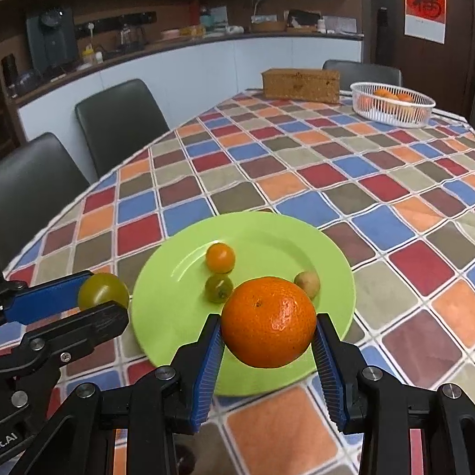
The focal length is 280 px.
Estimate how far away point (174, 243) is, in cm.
30.4
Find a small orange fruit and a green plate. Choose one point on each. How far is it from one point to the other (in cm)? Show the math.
Small orange fruit: pixel (220, 258), depth ≈ 27.2 cm
Green plate: pixel (170, 306), depth ≈ 25.4 cm
Difference in the image plane ≈ 6.7 cm
Depth difference = 27.2 - 25.4 = 1.8 cm
Distance = sqrt(difference in the image plane^2 + depth difference^2) = sqrt(6.7^2 + 1.8^2) = 6.9 cm
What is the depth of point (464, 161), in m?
0.486
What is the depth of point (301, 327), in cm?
10.6
